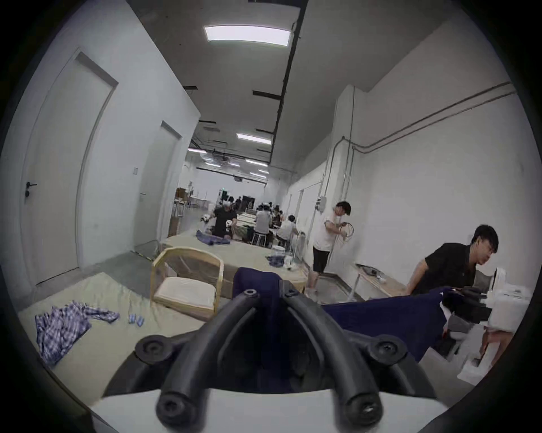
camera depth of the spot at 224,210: 3.2m
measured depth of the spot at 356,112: 3.3m
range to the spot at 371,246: 2.6m
